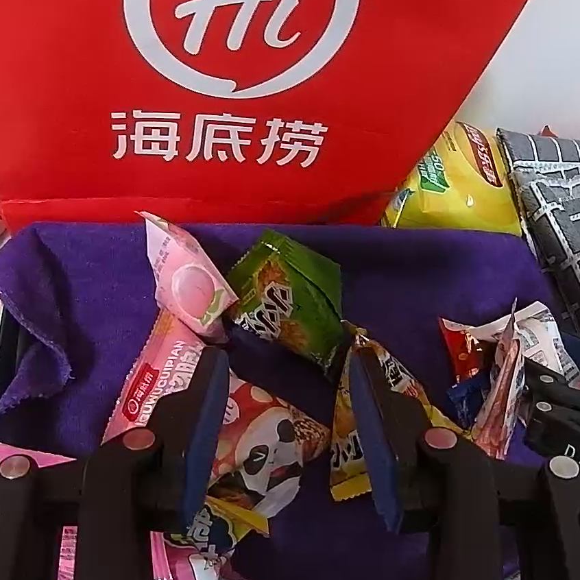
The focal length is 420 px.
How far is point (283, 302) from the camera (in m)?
0.188
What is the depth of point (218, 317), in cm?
17.0
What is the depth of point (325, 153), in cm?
19.6
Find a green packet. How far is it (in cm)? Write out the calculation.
Position in the image: (286, 288)
Edges: (236, 263), (342, 326)
Apparent size = sqrt((342 - 236)^2 + (326 - 263)^2) = 123 px
Physical size: about 5.9 cm
Distance = focal length * physical size / apparent size = 420 * 5.9 / 123 = 20.1 cm
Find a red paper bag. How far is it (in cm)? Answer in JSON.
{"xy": [213, 0], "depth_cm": 12.4}
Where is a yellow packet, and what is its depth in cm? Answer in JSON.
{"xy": [457, 186], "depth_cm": 28.2}
